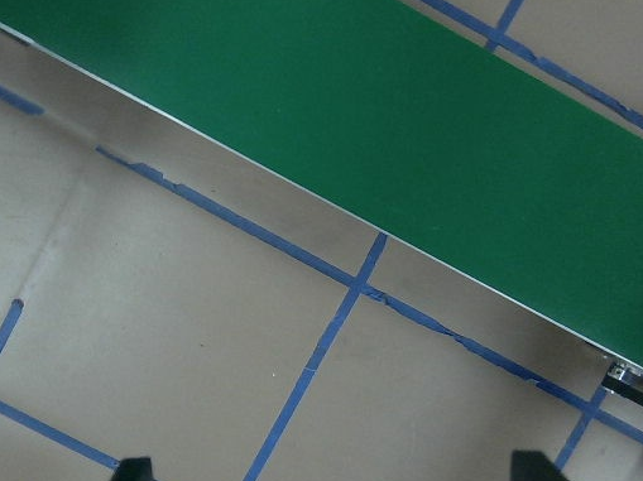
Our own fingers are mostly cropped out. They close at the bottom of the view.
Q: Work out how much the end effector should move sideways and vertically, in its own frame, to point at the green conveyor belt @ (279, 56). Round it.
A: left 2 centimetres, then up 17 centimetres
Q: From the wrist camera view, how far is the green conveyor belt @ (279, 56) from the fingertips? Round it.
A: 32 centimetres
